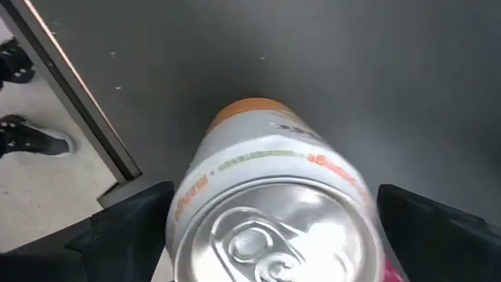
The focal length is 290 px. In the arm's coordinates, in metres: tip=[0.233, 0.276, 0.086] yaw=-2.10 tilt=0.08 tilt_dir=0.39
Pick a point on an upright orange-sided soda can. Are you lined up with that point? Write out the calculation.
Upright orange-sided soda can: at (271, 212)
Going straight down, the gripper lands at: (278, 192)
Error right in the image: about -0.003 m
Error up in the image: about 0.003 m
Image right, in the arm's axes = (cos(yaw), sin(yaw)) = (cos(-2.10), sin(-2.10)) = (-0.505, -0.863)
Image up, in the arm's axes = (-sin(yaw), cos(yaw)) = (0.863, -0.505)
Move = error right * image right + error up * image up = -0.003 * (-0.505, -0.863) + 0.003 * (0.863, -0.505) = (0.004, 0.001) m
Goal = tip + move = (0.233, 0.276) + (0.004, 0.001) = (0.237, 0.277) m
Distance to move = sqrt(0.004^2 + 0.001^2) = 0.004 m
Lined up (within 0.02 m)? 0.004 < 0.02, so yes
